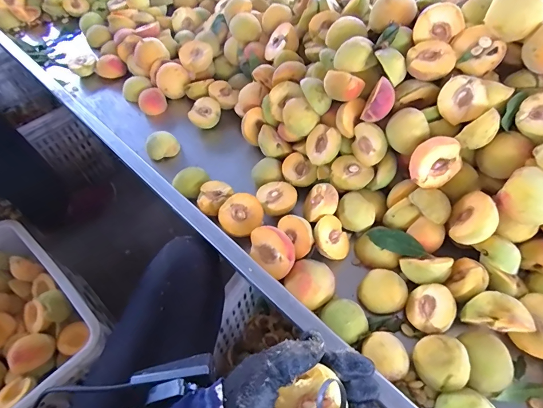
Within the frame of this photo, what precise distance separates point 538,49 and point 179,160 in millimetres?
520

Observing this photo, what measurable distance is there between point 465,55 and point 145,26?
2.046 feet

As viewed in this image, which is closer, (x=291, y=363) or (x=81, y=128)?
(x=291, y=363)

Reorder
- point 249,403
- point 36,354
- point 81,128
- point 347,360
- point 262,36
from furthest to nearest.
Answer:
point 81,128
point 262,36
point 36,354
point 347,360
point 249,403

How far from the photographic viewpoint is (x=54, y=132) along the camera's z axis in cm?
88.6

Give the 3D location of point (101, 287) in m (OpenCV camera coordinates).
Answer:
(-0.434, 0.212, 0.899)

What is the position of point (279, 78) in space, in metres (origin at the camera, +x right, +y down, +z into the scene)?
(0.012, -0.200, 0.563)

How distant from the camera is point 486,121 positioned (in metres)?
0.422

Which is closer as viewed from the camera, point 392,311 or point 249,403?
point 249,403

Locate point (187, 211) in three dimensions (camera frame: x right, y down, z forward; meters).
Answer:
(-0.112, 0.010, 0.470)

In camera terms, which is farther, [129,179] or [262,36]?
[129,179]

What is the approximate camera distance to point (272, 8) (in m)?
0.655

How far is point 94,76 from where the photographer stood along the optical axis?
0.726m

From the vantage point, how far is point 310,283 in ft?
1.412

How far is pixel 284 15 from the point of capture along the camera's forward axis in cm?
66.9

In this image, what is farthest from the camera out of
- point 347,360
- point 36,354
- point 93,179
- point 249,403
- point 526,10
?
point 93,179

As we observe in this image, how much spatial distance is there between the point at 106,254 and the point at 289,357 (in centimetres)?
79.3

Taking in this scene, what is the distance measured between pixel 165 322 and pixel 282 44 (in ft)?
1.587

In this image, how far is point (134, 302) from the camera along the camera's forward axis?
16.75 inches

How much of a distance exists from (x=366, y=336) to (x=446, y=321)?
0.294ft

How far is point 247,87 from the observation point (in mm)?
618

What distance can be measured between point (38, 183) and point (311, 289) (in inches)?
36.38

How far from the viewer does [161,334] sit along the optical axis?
0.419 metres
